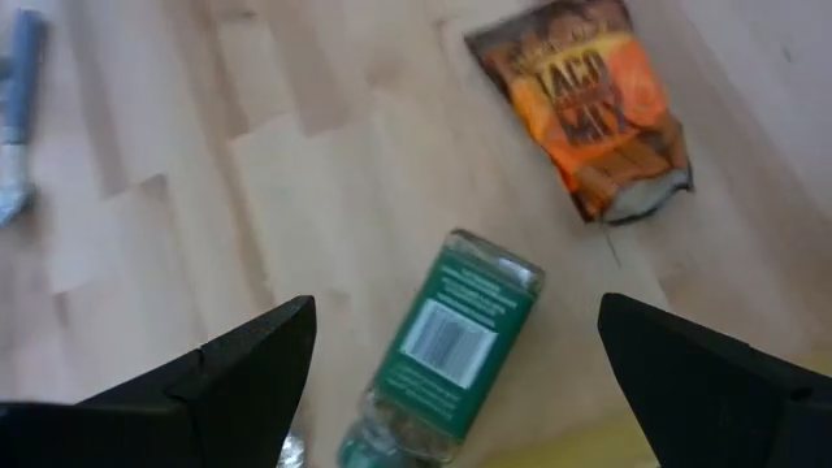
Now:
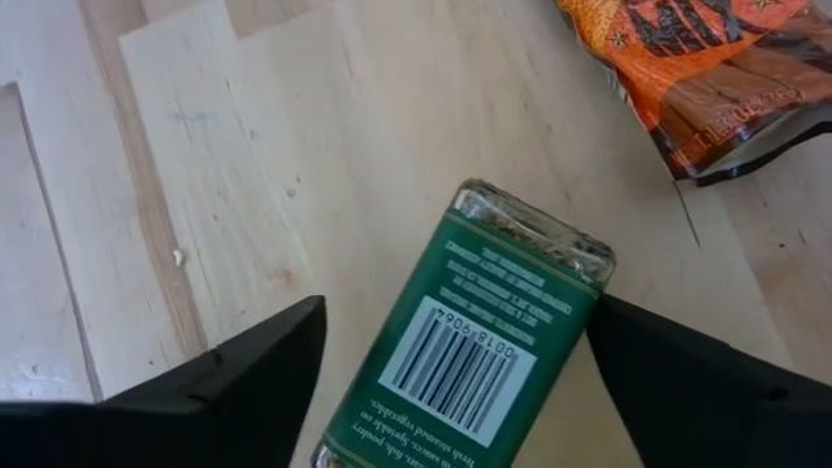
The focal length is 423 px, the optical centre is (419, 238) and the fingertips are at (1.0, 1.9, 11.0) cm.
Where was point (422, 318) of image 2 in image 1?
[427, 312]
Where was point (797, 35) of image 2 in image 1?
[659, 131]
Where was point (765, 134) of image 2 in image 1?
[632, 194]
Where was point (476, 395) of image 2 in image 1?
[460, 357]
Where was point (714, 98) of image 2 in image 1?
[602, 173]
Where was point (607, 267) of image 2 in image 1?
[539, 279]
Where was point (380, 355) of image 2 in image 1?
[401, 335]
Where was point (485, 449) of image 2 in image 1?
[465, 390]
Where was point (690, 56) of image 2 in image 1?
[594, 145]
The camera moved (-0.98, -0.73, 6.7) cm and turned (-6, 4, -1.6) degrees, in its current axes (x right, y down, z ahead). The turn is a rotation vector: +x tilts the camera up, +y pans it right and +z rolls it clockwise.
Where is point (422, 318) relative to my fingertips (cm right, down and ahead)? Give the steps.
In image 1: (427, 312)
Lens distortion: small
Without the rotation = (427, 312) rotated by (6, -4, 1.6) degrees = (396, 267)
Shift in y = 267 - 318 = -51 px
Pixels from centre = 267 - 238 = 29 px
Depth = (focal length * move down - pixels from centre * move ahead) / shift = (423 * (-0.73) - 29 * 6.7) / (-51) = (-308.79 - 194.3) / (-51) = -503.09 / (-51) = 9.9 cm
Right of the camera = (x - centre x) * depth / focal length = (422 - 419) * 9.9 / 423 = 0.1 cm
Down from the camera = (y - centre y) * depth / focal length = (318 - 238) * 9.9 / 423 = 1.9 cm
From the fingertips = (right, down, depth) - fingertips = (0.1, 1.9, 9.9) - (1.0, 1.9, 11.0) = (-0.9, 0.0, -1.1) cm
Would closing now pinch that exact spot? yes
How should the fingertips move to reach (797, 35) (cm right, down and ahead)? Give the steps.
In image 1: (659, 131)
Lens distortion: small
Without the rotation = (659, 131) rotated by (6, -4, 1.6) degrees = (632, 94)
Shift in x = 632 - 797 = -165 px
Pixels from centre = 632 - 419 = 213 px
Depth = (focal length * move right - pixels from centre * move ahead) / shift = (423 * (-0.98) - 213 * 6.7) / (-165) = (-414.54 - 1427.1) / (-165) = -1841.64 / (-165) = 11.2 cm
Right of the camera = (x - centre x) * depth / focal length = (797 - 419) * 11.2 / 423 = 10.0 cm
Down from the camera = (y - centre y) * depth / focal length = (35 - 238) * 11.2 / 423 = -5.4 cm
From the fingertips = (right, down, depth) - fingertips = (10.0, -5.4, 11.2) - (1.0, 1.9, 11.0) = (9.0, -7.3, 0.2) cm
Would closing now pinch that exact spot? no
